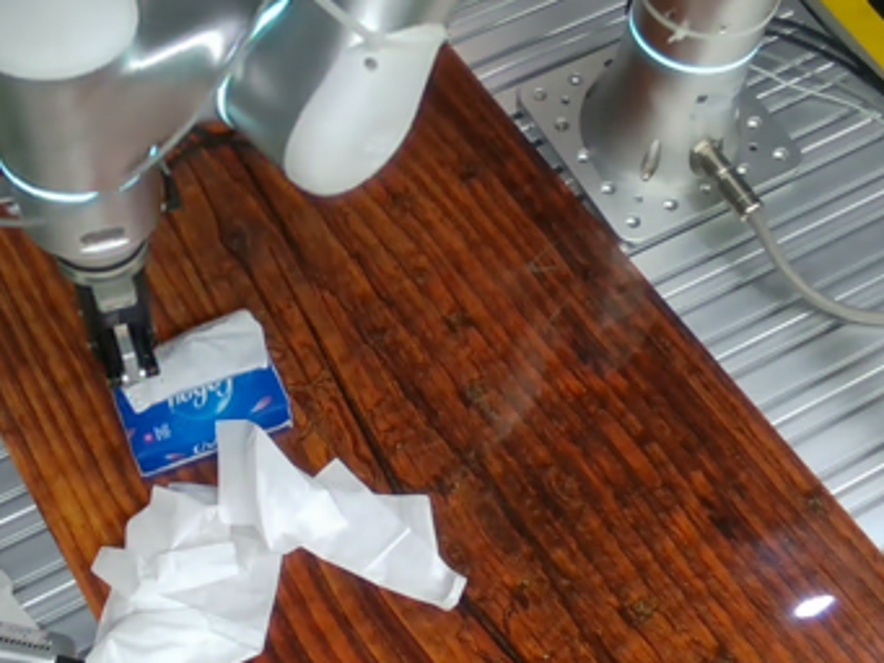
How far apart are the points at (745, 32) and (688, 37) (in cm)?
4.9
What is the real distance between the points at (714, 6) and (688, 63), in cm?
7.2
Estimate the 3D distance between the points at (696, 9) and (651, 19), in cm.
5.2
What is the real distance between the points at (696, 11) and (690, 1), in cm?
1.1
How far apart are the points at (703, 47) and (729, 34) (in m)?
0.03
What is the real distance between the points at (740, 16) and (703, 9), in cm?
3.3
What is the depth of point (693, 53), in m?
1.06
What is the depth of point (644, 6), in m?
1.07
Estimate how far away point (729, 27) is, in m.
1.03
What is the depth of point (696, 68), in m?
1.07
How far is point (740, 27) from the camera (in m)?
1.03
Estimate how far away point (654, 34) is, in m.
1.07
